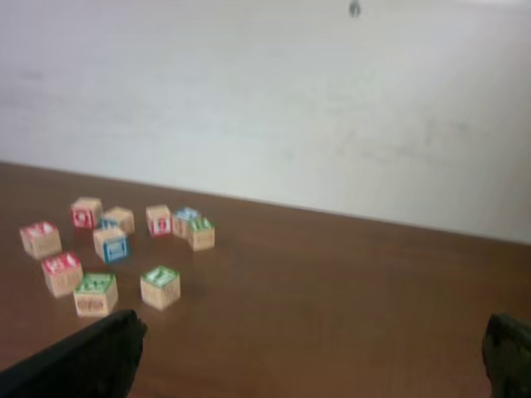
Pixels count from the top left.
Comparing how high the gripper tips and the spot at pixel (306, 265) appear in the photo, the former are lower.
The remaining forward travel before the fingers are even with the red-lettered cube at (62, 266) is 24.8 cm.
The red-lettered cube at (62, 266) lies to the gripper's left.
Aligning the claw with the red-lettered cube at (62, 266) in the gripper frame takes 27.3 cm left and 15.9 cm down.
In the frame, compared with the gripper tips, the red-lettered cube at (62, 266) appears higher.
